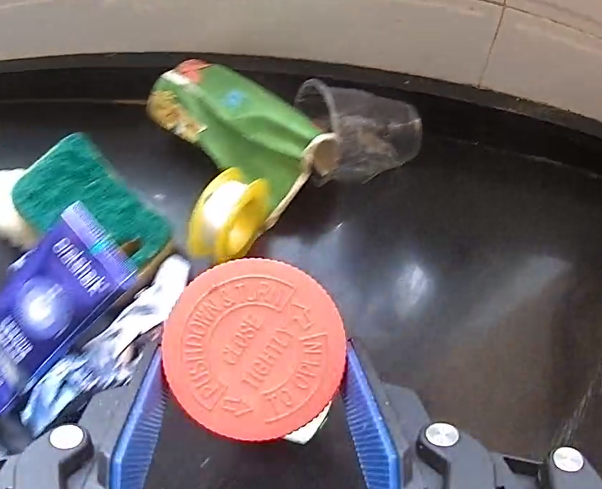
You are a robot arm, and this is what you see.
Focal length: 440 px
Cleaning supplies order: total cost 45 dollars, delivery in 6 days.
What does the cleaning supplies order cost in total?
45 dollars
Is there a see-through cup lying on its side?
Yes, near the back.
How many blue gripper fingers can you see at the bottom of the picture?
There are two blue gripper fingers.
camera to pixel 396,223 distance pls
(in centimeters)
28 cm
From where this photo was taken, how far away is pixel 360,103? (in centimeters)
26 cm
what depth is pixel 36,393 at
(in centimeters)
19 cm
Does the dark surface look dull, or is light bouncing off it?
Light is bouncing off it, leaving bright glossy reflections.
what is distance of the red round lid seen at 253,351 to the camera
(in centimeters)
11 cm
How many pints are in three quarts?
Six pints
